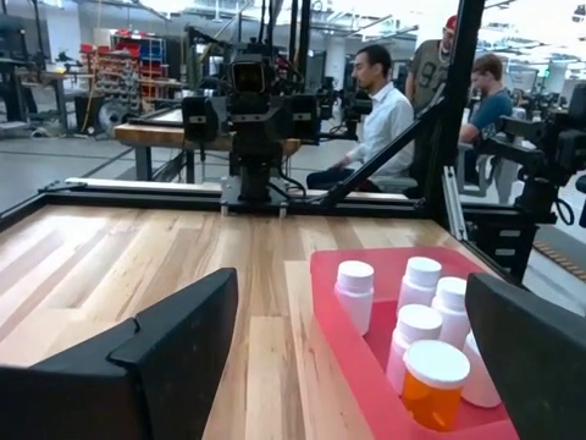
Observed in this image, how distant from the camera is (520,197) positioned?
84.6 centimetres

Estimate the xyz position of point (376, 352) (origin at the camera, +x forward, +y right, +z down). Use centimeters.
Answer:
(38.5, 8.3, 13.1)

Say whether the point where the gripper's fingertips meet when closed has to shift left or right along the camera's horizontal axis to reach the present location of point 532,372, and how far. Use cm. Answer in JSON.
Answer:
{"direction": "right", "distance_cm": 3.0}

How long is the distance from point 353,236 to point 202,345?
2.018ft

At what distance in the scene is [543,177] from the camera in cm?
80.5

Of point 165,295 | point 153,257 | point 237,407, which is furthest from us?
point 153,257

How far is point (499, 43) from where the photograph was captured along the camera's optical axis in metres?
3.914

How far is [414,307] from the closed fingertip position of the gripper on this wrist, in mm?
249

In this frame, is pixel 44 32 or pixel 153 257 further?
pixel 44 32

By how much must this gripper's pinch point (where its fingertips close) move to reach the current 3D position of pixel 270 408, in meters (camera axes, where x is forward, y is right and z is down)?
(0.208, -0.036, 0.131)

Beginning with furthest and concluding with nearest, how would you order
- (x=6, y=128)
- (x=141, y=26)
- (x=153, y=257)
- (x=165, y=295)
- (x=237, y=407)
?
(x=6, y=128) → (x=141, y=26) → (x=153, y=257) → (x=165, y=295) → (x=237, y=407)

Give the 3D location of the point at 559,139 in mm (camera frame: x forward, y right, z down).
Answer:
(736, 524, -158)

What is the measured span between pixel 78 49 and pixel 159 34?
93.8 cm

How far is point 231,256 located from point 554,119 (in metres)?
0.666

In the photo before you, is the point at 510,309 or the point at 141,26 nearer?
the point at 510,309

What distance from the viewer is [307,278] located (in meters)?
0.528

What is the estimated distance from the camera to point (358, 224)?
742mm

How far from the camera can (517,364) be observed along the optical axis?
81 millimetres

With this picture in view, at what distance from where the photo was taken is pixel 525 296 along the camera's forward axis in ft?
0.278

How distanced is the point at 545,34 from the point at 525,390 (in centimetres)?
492.9

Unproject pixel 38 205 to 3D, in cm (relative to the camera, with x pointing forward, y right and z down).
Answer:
(70.9, -43.6, -2.4)

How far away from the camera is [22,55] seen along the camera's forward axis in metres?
4.566

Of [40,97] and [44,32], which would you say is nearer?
[44,32]

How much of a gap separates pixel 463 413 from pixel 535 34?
15.479 feet

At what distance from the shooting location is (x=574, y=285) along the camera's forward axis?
249.8cm

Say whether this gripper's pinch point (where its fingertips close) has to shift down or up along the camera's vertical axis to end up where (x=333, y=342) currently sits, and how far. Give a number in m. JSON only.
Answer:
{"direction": "down", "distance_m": 0.099}

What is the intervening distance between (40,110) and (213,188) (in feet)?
16.976
